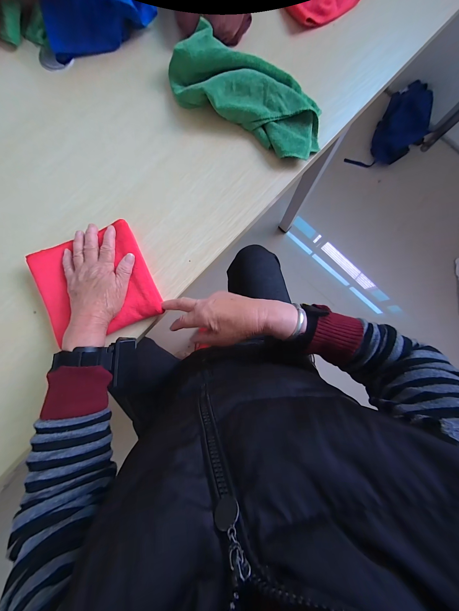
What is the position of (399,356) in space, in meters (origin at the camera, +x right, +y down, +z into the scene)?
(0.202, 0.061, 0.259)

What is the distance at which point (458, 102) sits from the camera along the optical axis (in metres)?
1.265

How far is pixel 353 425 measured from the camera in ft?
0.479

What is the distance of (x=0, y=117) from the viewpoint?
41.7 cm

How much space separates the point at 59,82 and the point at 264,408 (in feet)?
2.223

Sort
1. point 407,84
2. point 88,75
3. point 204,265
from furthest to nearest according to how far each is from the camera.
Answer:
point 407,84 > point 88,75 > point 204,265

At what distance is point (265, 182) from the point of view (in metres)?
0.393

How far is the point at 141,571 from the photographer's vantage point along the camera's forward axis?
12.7 centimetres

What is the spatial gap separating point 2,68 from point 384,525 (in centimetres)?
84.9

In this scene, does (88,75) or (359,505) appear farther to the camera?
(88,75)

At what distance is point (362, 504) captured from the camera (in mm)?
119

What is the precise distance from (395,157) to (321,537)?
5.994 feet

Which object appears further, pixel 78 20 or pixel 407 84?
pixel 407 84

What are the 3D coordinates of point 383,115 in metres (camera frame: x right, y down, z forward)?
(0.959, -1.180, 1.358)

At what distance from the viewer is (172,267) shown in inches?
14.64

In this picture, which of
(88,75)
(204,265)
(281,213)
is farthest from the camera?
(281,213)

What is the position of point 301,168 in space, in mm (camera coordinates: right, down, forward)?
(131, -249, 398)

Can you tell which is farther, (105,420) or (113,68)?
(113,68)

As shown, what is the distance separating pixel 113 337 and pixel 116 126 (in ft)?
1.281

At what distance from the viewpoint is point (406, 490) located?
0.117 m

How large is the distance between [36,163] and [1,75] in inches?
8.55

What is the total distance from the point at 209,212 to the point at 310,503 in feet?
1.277

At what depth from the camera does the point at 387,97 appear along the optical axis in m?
1.361
